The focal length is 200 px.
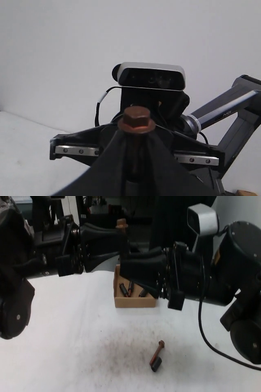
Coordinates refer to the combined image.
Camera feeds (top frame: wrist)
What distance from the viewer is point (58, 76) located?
65.8 cm

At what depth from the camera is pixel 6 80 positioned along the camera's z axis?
67.5 centimetres

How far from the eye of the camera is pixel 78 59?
2.077ft

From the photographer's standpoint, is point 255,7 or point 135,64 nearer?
point 135,64

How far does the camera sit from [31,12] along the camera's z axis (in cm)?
59.1

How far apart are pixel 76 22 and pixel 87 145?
19.23 inches

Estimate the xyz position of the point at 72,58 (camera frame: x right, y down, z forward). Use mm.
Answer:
(-185, -95, 634)

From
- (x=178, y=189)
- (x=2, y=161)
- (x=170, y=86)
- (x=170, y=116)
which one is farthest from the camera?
(x=2, y=161)

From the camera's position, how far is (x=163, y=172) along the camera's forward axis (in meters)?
0.074

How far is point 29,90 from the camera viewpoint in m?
0.681

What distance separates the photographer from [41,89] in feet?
2.223

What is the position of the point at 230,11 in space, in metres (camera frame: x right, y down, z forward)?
(0.269, -0.211, 0.549)

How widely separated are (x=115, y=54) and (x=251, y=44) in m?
0.393

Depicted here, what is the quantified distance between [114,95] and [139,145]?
0.572 meters

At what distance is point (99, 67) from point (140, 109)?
0.545 meters

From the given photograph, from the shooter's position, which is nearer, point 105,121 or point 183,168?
point 183,168

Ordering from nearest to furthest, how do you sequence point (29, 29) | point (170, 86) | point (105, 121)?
point (170, 86)
point (29, 29)
point (105, 121)

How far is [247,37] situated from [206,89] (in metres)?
0.181

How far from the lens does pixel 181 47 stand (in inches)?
23.36

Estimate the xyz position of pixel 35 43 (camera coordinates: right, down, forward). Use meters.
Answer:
(-0.292, -0.139, 0.624)

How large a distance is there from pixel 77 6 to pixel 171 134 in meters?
0.524

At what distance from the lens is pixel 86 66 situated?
640 mm

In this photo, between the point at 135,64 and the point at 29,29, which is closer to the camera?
the point at 135,64
